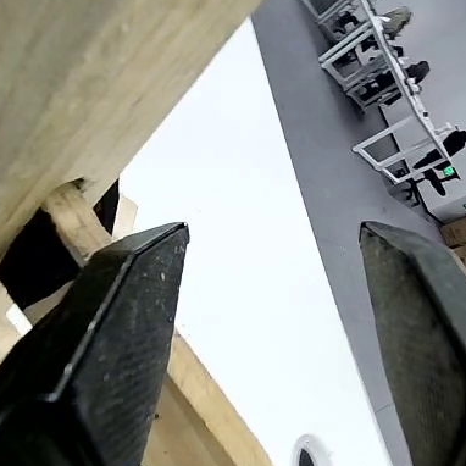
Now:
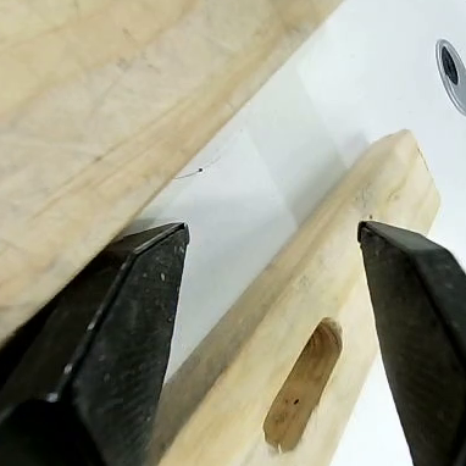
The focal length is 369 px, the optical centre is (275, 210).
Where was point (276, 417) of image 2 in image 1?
out of view
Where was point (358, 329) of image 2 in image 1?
out of view
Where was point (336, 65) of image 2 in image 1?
out of view
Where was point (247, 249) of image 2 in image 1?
out of view
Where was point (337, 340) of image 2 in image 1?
out of view
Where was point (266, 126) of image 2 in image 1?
out of view
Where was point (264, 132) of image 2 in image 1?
out of view
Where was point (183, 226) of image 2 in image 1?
on the gripper
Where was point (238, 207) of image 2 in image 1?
out of view
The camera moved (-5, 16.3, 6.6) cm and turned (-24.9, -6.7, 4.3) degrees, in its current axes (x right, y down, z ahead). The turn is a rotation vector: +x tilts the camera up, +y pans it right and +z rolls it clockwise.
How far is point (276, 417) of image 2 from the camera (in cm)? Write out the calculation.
Same point in image 1: out of view, so can't triangulate
Depth ≈ 10.1 cm
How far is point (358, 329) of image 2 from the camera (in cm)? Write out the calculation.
Same point in image 1: out of view, so can't triangulate
Depth ≈ 12.1 cm
